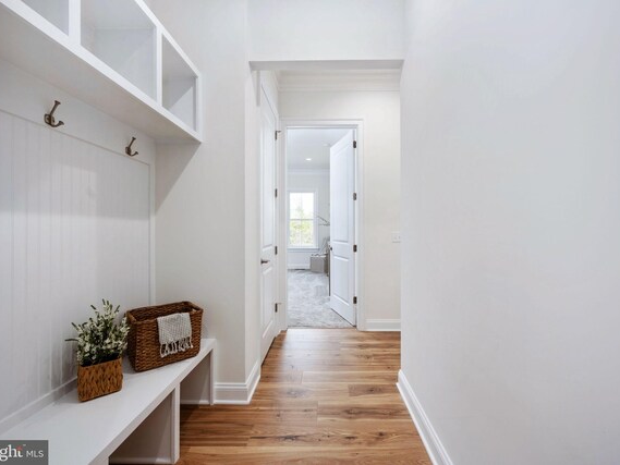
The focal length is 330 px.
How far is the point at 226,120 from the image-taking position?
2.07 m

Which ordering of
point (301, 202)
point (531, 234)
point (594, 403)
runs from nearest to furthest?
point (594, 403)
point (531, 234)
point (301, 202)

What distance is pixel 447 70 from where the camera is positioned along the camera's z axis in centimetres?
137

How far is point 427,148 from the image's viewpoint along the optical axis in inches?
64.9

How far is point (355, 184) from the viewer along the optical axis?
11.8 ft

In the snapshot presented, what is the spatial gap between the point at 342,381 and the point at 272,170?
197cm

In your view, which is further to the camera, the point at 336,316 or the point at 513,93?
the point at 336,316

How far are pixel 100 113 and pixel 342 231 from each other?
2833mm

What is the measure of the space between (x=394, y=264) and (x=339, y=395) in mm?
1709

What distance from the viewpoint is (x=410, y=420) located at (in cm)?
185

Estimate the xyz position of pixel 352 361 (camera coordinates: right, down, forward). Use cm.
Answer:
(36, 107, 269)

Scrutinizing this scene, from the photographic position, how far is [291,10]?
7.00 ft

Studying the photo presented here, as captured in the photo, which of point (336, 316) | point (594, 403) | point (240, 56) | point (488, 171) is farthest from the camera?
point (336, 316)

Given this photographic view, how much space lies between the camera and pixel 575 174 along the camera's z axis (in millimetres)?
658

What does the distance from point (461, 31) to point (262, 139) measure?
1.73m

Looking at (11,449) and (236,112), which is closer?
(11,449)

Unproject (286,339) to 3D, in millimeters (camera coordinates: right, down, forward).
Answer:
(-234, 1062, 3247)

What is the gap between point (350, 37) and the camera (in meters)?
2.12

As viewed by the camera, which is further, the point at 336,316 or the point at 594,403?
the point at 336,316

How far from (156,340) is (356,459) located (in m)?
1.14

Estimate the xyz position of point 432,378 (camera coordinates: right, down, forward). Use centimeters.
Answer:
(60, 72, 159)

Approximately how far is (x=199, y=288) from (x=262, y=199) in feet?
2.85

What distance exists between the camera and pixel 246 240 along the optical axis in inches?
82.4
